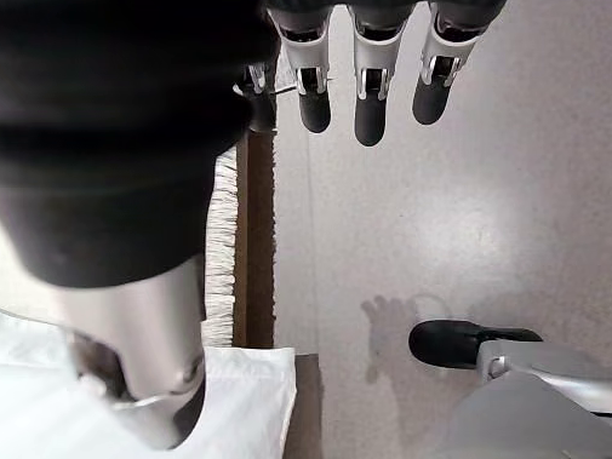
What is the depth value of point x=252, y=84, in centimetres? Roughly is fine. 15 centimetres
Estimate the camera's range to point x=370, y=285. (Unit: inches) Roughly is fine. 24 inches
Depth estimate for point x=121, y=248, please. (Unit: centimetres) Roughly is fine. 7 centimetres
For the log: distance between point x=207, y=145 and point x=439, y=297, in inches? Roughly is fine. 23 inches
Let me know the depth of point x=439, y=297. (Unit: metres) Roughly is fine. 0.58 metres
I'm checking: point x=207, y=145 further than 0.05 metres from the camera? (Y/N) Y
